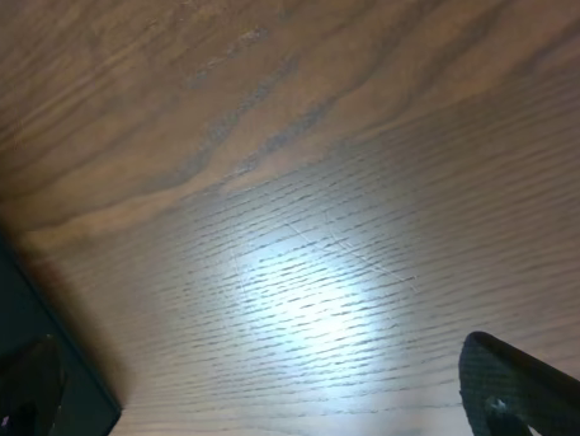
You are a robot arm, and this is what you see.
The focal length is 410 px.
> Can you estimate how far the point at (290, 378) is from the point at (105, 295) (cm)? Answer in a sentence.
The straight-line distance between the point at (105, 295) and the point at (290, 378) is 14 cm.
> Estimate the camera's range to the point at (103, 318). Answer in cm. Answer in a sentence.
The camera sees the point at (103, 318) at a depth of 29 cm.
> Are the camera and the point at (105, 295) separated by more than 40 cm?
No.
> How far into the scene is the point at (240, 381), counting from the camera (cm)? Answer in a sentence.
The distance between the lens and the point at (240, 381) is 28 cm.
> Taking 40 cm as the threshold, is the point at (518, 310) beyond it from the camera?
No.
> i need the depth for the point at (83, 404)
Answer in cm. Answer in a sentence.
The depth of the point at (83, 404) is 29 cm.
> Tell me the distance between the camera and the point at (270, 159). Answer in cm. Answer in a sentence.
In this image, the depth of the point at (270, 159) is roughly 21 cm.
